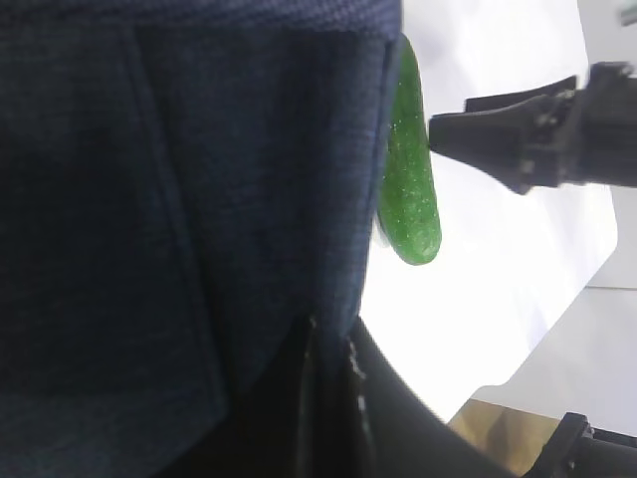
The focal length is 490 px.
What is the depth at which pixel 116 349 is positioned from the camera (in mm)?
113

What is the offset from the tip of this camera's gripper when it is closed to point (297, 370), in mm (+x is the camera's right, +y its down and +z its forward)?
(-7, -8, -31)

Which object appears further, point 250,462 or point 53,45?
point 53,45

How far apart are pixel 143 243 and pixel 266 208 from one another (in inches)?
1.13

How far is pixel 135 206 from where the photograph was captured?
0.110m

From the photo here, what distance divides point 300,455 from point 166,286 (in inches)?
2.39

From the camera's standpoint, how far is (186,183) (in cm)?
11.2

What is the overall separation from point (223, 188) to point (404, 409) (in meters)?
0.063

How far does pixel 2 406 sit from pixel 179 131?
0.072 metres

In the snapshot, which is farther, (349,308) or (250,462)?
(349,308)

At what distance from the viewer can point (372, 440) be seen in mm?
69

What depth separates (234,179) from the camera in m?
0.114

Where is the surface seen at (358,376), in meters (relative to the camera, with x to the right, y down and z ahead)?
(0.007, 0.028, 0.088)

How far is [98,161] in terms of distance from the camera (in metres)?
0.106

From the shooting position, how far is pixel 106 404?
0.114m

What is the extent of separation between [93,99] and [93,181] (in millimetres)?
17

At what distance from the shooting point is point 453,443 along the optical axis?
0.224ft

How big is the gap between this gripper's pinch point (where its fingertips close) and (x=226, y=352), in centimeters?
2.6

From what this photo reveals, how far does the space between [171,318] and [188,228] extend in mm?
22

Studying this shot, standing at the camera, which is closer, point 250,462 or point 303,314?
point 250,462

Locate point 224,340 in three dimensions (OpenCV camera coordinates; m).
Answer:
(-0.023, 0.029, 0.121)

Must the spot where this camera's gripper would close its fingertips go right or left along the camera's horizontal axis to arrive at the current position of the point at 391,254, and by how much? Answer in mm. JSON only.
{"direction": "right", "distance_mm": 59}

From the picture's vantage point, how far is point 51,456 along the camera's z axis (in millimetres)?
114

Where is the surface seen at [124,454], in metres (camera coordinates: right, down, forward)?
(-0.046, 0.055, 0.118)
